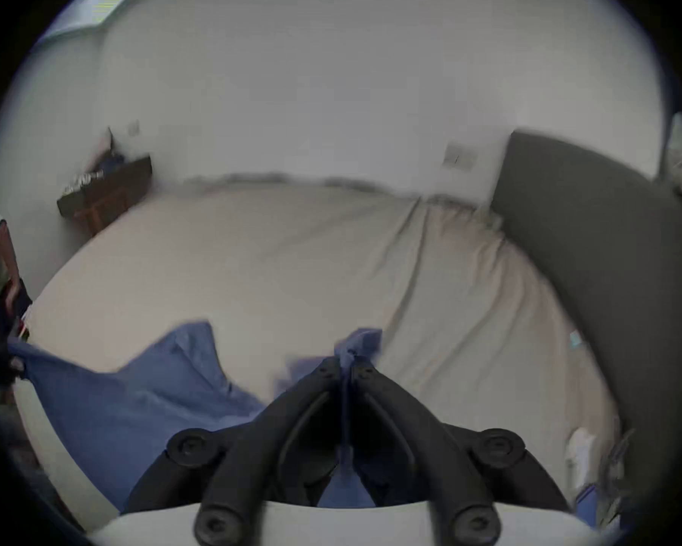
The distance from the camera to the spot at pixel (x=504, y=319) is 16 inches.
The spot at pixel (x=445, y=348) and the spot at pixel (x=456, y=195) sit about 38 inches from each other.
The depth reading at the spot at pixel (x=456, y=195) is 40 inches.
